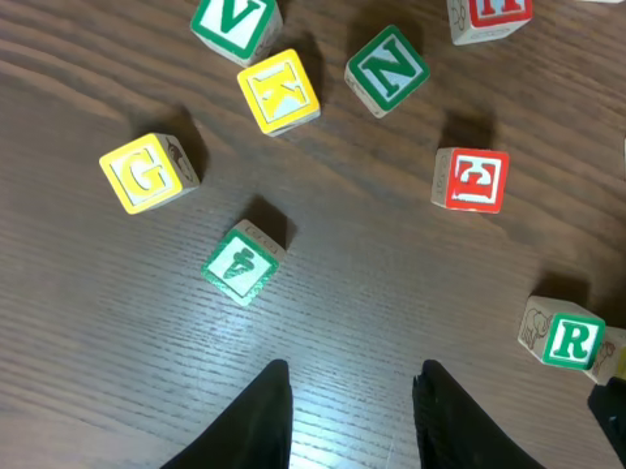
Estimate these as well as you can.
<question>When you look at this picture and think about how far things are from the camera, which would you say is nearer, the surface at <72, 366> or the surface at <556, 361>? Tell me briefly.</question>
<answer>Pretty sure it's the surface at <556, 361>.</answer>
